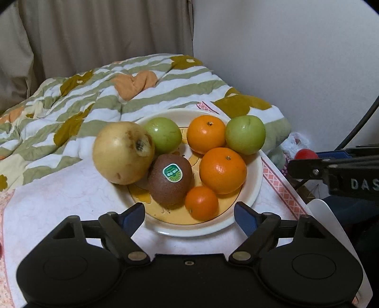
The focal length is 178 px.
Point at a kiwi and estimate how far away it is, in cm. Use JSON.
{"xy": [170, 180], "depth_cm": 18.5}
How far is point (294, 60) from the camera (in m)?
0.513
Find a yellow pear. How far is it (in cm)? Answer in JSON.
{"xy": [122, 152], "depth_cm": 16.2}
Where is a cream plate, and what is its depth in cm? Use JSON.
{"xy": [256, 175], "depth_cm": 20.7}
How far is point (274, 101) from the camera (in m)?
0.716
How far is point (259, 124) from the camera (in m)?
0.200
